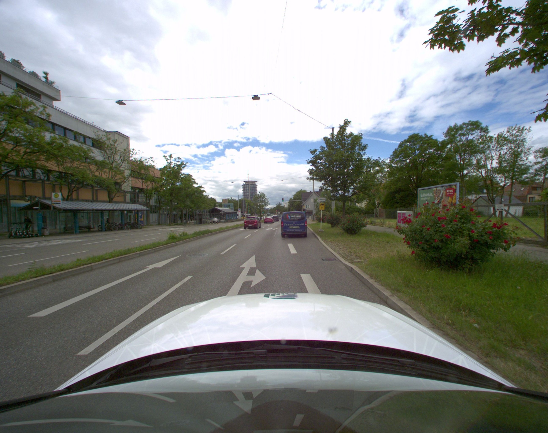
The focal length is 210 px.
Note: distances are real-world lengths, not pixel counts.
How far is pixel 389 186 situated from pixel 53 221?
5529cm

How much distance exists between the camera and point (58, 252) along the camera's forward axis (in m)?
9.97

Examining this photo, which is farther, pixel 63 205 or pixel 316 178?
pixel 63 205

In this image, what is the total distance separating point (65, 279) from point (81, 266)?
2.12 ft

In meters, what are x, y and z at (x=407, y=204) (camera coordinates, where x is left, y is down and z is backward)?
(-24.88, -1.95, -39.38)

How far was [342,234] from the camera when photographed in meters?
13.3

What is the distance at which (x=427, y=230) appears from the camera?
490cm

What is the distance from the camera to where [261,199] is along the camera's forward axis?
174ft

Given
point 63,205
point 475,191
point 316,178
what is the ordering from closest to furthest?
point 316,178 < point 63,205 < point 475,191

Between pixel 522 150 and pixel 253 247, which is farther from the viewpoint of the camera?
pixel 522 150

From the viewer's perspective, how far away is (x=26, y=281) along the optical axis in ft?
14.4

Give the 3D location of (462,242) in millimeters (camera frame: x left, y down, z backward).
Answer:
(-3648, 523, -4049)

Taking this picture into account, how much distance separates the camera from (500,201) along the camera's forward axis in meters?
9.23

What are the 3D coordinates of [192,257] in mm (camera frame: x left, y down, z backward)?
(3160, 1551, -7620)

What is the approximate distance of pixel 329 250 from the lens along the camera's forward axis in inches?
349

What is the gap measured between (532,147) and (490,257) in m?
38.7

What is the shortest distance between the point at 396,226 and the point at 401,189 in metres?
44.0

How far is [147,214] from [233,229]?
32.8 meters

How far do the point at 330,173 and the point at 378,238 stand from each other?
5804 millimetres

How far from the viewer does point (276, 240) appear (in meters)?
12.9

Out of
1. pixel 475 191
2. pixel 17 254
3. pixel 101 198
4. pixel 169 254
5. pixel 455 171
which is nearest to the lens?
pixel 169 254

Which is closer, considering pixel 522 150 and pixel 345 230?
pixel 345 230

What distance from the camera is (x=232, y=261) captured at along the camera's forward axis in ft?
23.2
